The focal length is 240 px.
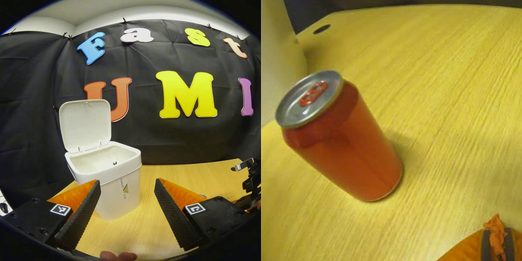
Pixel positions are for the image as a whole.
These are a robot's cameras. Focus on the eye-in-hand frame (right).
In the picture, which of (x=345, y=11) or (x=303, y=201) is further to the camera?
(x=345, y=11)

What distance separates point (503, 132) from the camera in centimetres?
20.5

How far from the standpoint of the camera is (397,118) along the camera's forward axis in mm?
266

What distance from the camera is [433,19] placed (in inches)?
16.79

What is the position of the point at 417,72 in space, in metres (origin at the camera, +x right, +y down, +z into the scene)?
(0.032, -0.086, 0.312)

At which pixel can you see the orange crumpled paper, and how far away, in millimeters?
[494,228], 134 millimeters

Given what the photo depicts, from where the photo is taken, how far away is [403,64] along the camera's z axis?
1.110ft

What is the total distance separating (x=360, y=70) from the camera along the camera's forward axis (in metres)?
0.37

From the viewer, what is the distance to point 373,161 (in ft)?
0.58

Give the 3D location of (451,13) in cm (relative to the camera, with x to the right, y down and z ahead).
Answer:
(9.8, -27.2, 42.8)

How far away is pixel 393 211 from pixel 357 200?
1.58 inches

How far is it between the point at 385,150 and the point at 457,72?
16.4cm

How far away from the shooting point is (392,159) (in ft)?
0.65

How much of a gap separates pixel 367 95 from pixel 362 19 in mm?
355

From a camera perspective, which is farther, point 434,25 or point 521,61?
point 434,25

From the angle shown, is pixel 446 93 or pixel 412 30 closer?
pixel 446 93

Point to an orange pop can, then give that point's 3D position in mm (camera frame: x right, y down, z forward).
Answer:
(342,139), at (-32, 6, 151)

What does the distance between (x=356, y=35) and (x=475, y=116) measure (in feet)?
1.23

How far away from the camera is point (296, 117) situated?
0.14 metres
